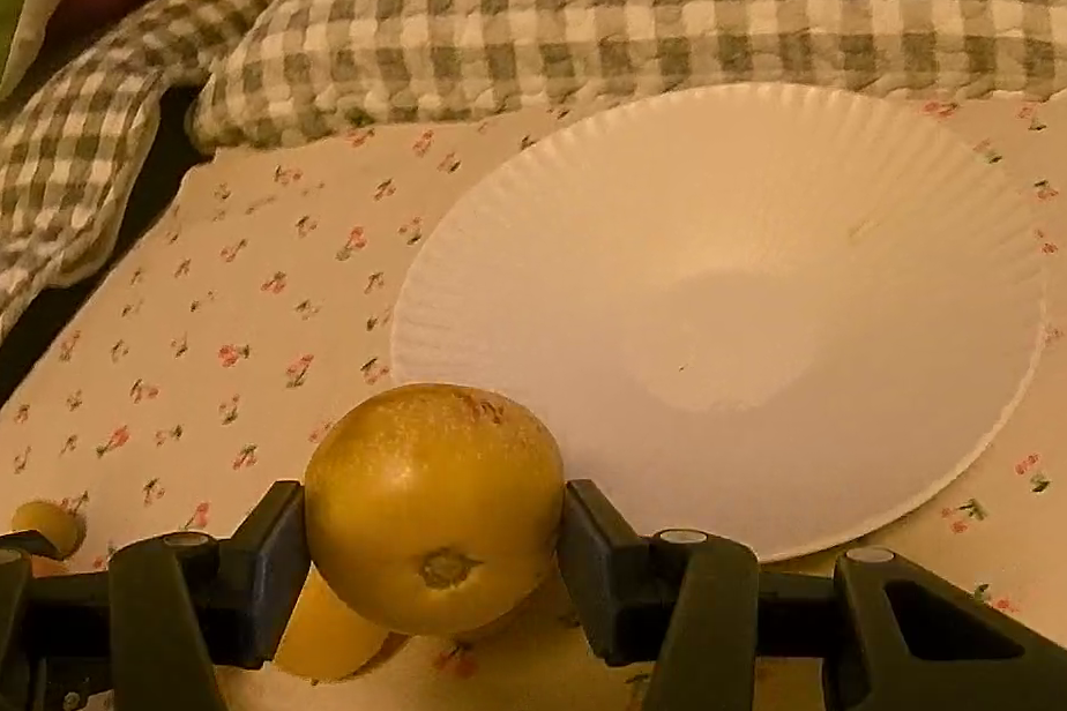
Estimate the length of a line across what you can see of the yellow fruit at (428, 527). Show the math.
Real span ≈ 4.2 cm
Edges: (414, 636), (447, 384)
Span in pixels = sqrt((447 - 414)^2 + (636 - 384)^2) = 254 px
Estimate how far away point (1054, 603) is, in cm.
17.9
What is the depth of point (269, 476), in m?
0.311
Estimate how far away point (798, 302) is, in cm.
27.7
